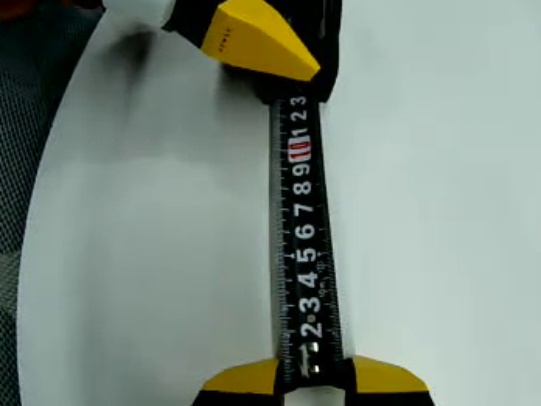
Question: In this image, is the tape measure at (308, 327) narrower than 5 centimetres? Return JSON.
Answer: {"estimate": true}

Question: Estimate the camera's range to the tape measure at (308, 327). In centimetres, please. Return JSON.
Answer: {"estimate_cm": 10.9}

